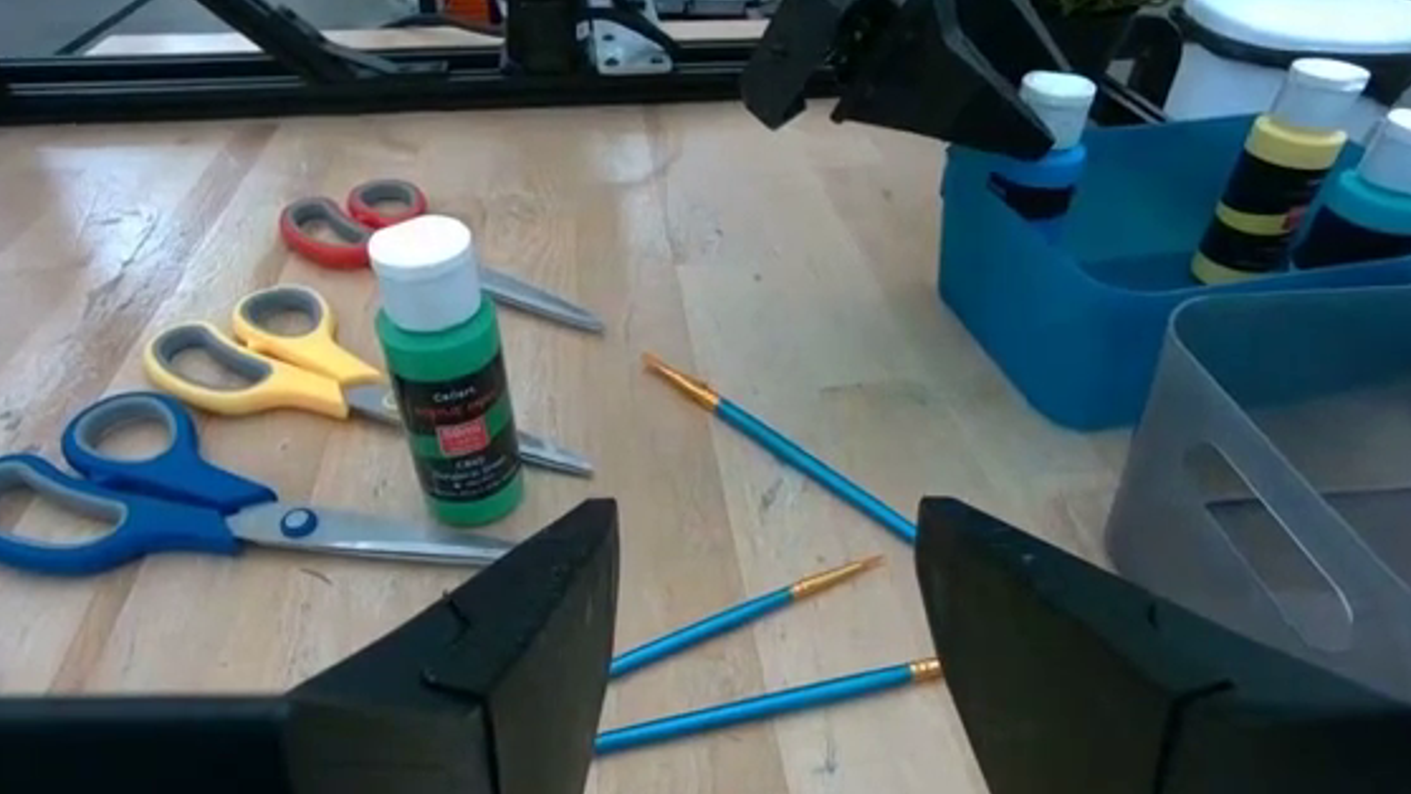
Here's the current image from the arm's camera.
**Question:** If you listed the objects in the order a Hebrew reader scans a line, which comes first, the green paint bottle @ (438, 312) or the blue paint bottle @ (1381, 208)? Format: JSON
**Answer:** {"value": "the blue paint bottle"}

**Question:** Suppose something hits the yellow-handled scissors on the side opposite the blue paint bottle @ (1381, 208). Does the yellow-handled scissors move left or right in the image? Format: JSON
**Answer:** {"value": "right"}

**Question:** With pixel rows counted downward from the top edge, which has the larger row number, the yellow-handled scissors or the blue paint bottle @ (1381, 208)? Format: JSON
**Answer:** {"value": "the yellow-handled scissors"}

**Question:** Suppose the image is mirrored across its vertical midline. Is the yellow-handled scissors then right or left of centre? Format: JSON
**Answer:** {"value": "right"}

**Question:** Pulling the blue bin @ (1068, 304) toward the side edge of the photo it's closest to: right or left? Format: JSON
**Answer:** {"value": "right"}

